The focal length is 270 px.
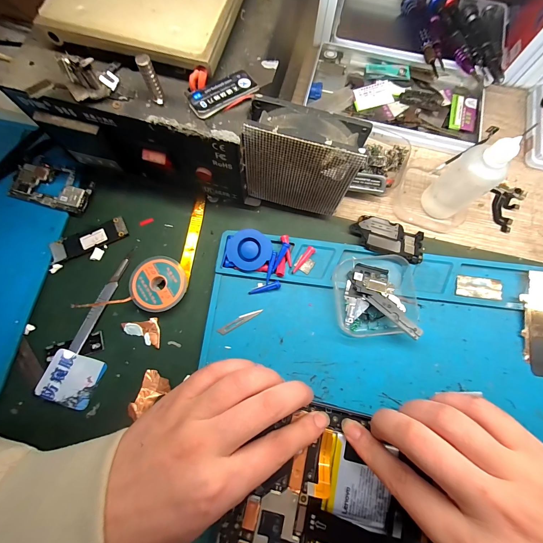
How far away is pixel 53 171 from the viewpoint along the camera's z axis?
245mm

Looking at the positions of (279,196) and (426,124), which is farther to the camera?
(426,124)

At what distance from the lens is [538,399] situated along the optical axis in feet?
0.683

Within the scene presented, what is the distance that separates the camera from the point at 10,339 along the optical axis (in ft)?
0.693

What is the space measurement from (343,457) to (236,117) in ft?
0.809

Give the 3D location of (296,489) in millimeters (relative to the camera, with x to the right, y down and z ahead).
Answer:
(17, 154, 186)

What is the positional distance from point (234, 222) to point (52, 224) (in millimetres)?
161

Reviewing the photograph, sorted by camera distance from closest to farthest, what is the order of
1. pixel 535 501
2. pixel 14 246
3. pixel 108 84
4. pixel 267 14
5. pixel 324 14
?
pixel 535 501 → pixel 108 84 → pixel 267 14 → pixel 14 246 → pixel 324 14

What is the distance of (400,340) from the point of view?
220 millimetres

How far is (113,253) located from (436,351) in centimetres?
29.0

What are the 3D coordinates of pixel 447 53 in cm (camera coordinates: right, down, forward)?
(18.1, -22.3, 27.4)

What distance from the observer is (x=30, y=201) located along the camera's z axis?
0.235m

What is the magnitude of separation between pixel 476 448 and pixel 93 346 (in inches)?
10.41

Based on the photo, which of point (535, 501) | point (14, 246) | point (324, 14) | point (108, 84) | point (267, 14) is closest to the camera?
point (535, 501)

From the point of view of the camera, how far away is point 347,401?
0.679ft

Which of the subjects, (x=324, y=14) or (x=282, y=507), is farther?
(x=324, y=14)

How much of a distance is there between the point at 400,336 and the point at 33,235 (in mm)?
328

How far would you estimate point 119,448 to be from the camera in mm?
161

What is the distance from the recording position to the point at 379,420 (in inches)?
6.74

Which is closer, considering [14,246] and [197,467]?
[197,467]

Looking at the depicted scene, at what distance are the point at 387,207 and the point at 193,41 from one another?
0.656 feet

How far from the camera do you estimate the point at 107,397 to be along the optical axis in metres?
0.208

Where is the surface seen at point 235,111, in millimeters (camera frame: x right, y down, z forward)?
(-23, -103, 172)
